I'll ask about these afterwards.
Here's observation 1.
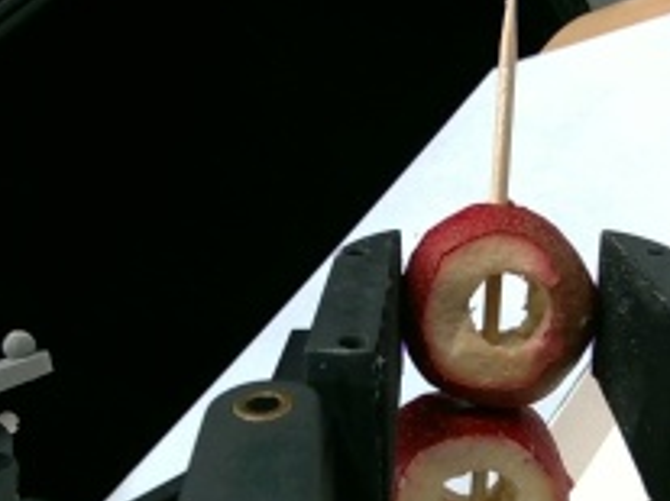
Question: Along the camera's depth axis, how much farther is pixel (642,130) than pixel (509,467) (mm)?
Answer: by 262 millimetres

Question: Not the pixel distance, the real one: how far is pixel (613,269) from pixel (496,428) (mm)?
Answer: They're about 26 millimetres apart.

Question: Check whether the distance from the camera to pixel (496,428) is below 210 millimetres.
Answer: Yep.

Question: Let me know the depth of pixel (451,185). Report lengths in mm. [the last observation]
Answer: Looks like 474 millimetres.

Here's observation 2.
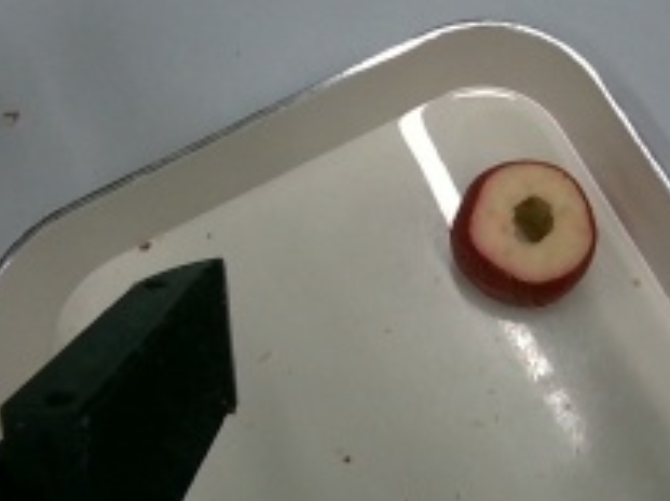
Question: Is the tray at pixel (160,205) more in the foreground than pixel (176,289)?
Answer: Nope.

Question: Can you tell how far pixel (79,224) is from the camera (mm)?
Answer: Approximately 169 millimetres.

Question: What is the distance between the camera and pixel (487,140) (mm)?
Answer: Estimated at 169 millimetres.

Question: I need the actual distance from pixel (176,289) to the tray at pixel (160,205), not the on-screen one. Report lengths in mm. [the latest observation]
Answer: Approximately 88 millimetres.

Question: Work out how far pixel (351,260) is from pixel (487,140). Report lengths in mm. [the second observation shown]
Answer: 44 millimetres or so.

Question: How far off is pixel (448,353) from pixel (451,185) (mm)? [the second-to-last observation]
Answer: My estimate is 399 millimetres.

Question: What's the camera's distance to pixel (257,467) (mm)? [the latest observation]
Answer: About 158 millimetres.

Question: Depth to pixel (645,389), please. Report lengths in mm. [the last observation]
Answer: Its depth is about 146 millimetres.

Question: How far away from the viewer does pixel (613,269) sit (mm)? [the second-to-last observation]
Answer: The depth is 90 millimetres.

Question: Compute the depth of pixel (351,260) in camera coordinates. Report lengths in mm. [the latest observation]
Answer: The camera is 167 millimetres from pixel (351,260).

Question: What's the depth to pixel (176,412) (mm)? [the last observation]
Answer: Looks like 82 millimetres.

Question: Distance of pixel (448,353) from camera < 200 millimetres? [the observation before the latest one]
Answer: Yep.

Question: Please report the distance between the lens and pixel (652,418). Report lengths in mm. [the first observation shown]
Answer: Around 77 millimetres.

